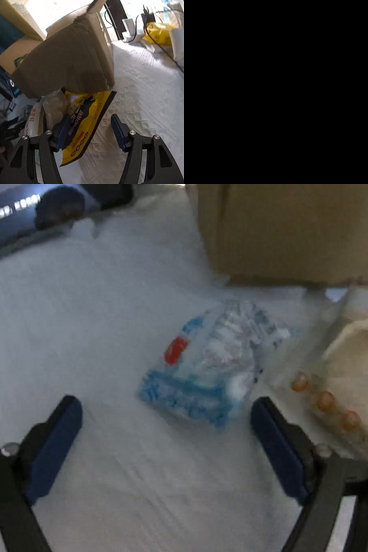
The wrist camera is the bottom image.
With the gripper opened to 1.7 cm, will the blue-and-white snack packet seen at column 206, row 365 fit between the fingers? no
